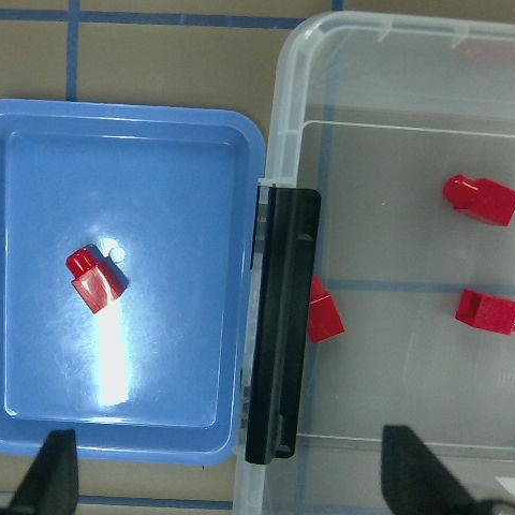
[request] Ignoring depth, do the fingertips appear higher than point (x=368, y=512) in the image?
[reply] Yes.
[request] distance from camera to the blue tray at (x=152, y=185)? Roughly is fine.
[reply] 47 cm.
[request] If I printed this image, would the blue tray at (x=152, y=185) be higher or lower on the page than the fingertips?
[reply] Higher.
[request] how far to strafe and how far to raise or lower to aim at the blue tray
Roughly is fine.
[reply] 5 cm to the left; 9 cm up.
